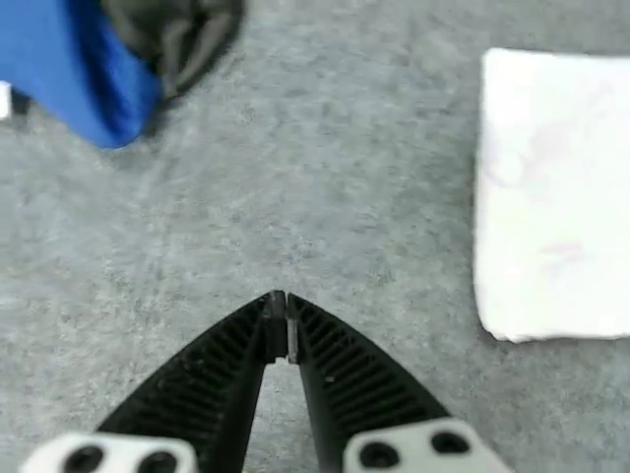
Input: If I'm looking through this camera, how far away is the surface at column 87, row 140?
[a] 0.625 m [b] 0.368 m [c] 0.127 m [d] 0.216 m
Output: d
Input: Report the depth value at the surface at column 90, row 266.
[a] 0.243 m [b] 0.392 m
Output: a
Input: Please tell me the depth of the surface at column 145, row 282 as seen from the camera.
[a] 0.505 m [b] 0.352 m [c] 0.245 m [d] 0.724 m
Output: c
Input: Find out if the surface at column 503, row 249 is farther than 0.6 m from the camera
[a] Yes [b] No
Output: b
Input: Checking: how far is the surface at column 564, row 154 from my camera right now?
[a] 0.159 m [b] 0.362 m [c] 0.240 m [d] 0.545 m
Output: c
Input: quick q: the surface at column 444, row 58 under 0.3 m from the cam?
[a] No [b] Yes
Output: b
